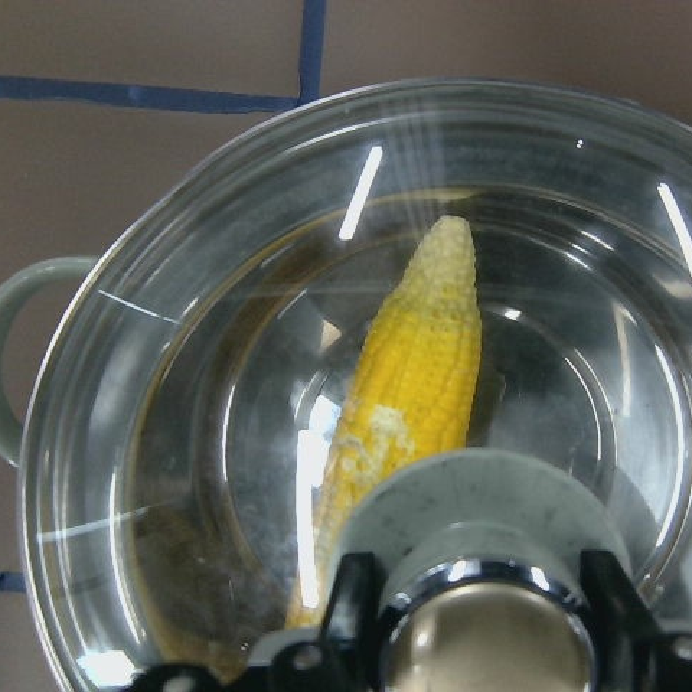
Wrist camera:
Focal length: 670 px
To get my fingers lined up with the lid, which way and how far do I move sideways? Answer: Something like 0.081 m right.
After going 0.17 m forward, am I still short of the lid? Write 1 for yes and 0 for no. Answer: 0
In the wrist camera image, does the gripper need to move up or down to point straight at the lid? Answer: The answer is up.
